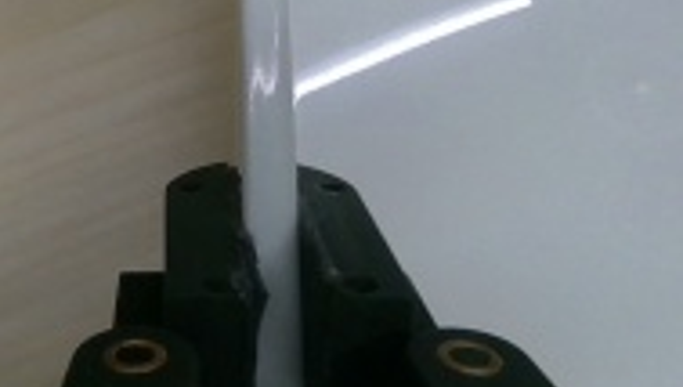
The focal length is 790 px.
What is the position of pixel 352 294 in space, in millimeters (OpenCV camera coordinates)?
(1, 10, 79)

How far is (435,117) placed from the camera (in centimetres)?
19.3

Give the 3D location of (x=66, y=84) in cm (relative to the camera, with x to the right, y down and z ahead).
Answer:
(-6.6, -2.6, 18.0)

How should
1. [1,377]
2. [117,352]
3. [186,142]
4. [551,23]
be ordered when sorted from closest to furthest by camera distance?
[117,352] → [1,377] → [186,142] → [551,23]

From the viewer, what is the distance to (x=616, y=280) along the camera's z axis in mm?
187

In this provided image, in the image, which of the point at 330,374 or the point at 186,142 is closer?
the point at 330,374

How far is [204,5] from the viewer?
0.642 feet

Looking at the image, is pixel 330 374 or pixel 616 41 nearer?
pixel 330 374

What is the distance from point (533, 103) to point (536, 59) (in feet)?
0.040

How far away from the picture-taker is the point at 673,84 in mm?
210

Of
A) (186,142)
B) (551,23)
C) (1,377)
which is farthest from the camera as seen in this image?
(551,23)

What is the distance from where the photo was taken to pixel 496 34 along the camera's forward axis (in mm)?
205

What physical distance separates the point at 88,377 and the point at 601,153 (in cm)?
15.7

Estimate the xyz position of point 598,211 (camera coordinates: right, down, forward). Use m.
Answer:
(0.057, 0.004, 0.193)

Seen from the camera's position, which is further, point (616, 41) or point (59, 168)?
point (616, 41)

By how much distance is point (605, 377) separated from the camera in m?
0.178

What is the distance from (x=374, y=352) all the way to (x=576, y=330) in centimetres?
11.2

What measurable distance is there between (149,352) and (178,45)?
0.428ft

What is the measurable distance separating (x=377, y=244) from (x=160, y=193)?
9.7 centimetres

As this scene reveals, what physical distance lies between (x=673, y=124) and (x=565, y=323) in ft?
0.194

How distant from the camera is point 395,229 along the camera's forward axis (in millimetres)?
181

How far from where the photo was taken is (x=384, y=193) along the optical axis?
18.4 cm

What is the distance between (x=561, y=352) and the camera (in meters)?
0.179
